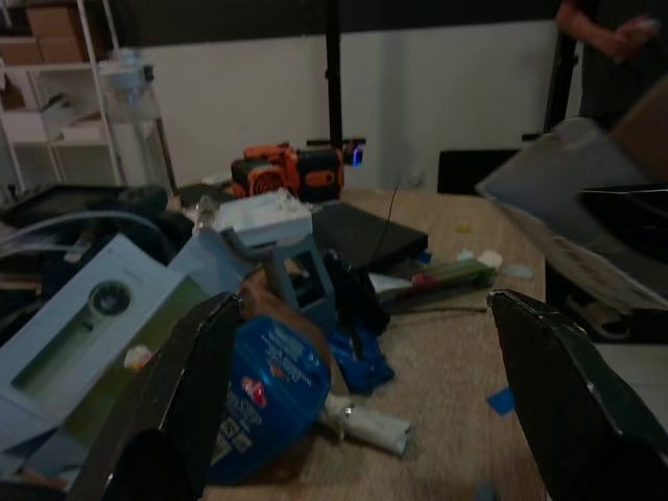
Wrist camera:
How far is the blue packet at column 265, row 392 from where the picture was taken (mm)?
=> 263 millimetres
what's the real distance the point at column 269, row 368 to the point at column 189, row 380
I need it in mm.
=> 205 millimetres
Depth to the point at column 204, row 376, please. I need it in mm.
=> 82 millimetres
